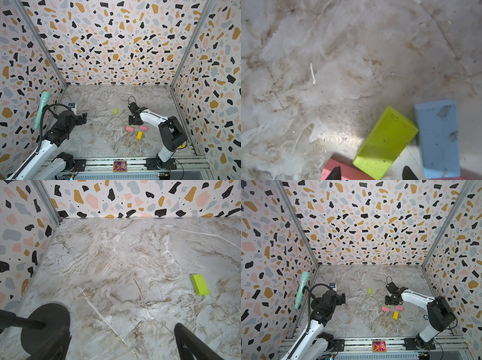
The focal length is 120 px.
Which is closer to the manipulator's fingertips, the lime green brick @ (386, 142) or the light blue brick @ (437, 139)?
lime green brick

